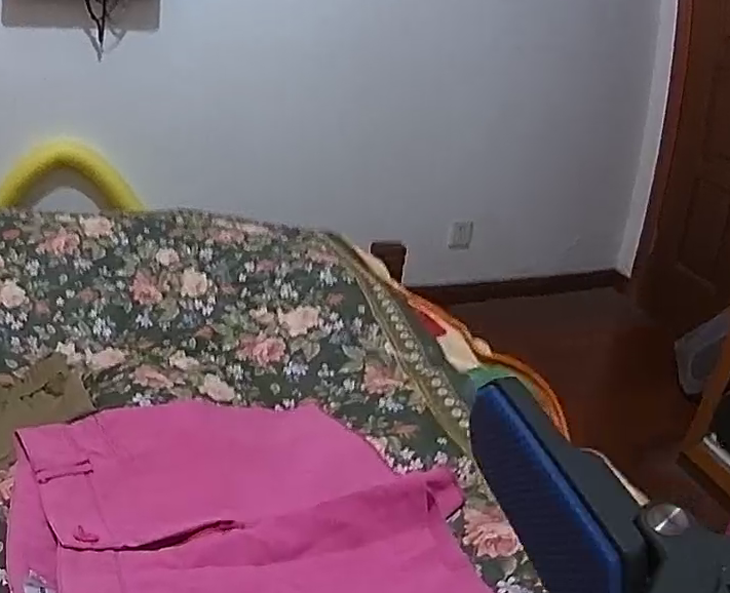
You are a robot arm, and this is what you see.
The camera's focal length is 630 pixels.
The estimated depth of the spot at column 377, row 93 from the camera is 1.82 meters.
The range from the camera to the floral bed located at column 162, row 303 is 0.86 meters.
The spot at column 98, row 243 appears at a camera distance of 0.90 meters.
Of the two, the spot at column 295, row 522 and the spot at column 516, row 455, the one nearest the camera is the spot at column 516, row 455.
Along the camera's viewing axis, the spot at column 500, row 312 is 2.28 meters out.
